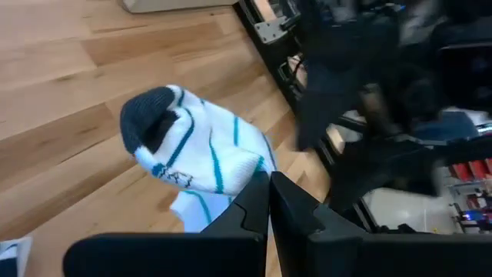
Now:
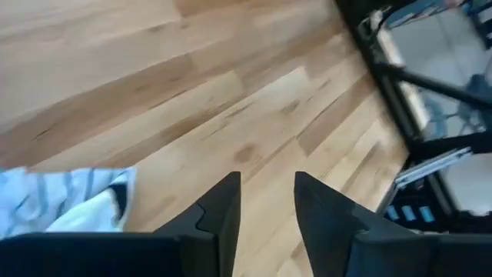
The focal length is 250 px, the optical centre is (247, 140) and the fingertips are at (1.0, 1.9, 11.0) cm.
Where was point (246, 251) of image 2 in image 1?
out of view
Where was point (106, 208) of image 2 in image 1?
out of view
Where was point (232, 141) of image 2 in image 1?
[155, 189]
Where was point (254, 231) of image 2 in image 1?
out of view
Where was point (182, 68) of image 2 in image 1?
[97, 117]
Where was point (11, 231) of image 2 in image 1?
out of view
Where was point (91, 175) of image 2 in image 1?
out of view
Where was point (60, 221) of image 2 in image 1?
out of view
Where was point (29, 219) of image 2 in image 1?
out of view
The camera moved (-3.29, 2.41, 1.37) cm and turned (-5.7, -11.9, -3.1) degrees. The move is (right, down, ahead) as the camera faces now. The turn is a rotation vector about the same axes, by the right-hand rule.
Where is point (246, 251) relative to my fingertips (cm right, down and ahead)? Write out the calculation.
Match in image 1: out of view, so can't triangulate
Depth: about 31.7 cm
Right of the camera = (x - centre x) * depth / focal length = (246 - 247) * 31.7 / 250 = -0.1 cm
Down from the camera = (y - centre y) * depth / focal length = (251 - 140) * 31.7 / 250 = 14.1 cm
Offset = (right, down, depth) - fingertips = (-0.1, 14.1, 31.7) - (1.0, 1.9, 11.0) = (-1.1, 12.2, 20.7) cm
Between the fingers? no
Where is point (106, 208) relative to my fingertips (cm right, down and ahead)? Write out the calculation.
Match in image 1: out of view, so can't triangulate
Depth: about 21.4 cm
Right of the camera: about -12.2 cm
Down from the camera: about 5.9 cm
Offset = (right, down, depth) - fingertips = (-12.2, 5.9, 21.4) - (1.0, 1.9, 11.0) = (-13.2, 4.0, 10.4) cm
Between the fingers? no
